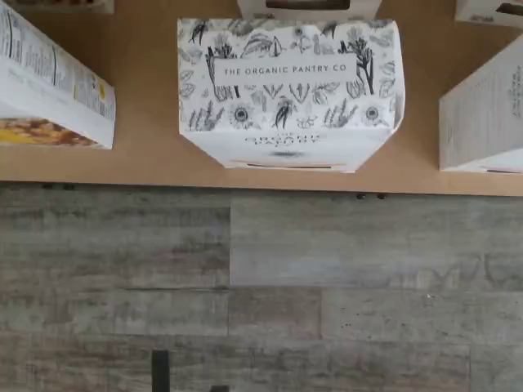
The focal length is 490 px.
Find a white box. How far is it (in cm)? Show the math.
Location: (288, 86)
Edge pixels: (178, 93), (404, 97)
Span in the image = sqrt((404 - 178)**2 + (97 - 93)**2) = 226 px
True span ~ 12.3 cm
Depth = focal length * true span / span in the image = 490 * 12.3 / 226 = 26.7 cm
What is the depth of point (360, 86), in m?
0.261
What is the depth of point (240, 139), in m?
0.289
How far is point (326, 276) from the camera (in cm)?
51.5
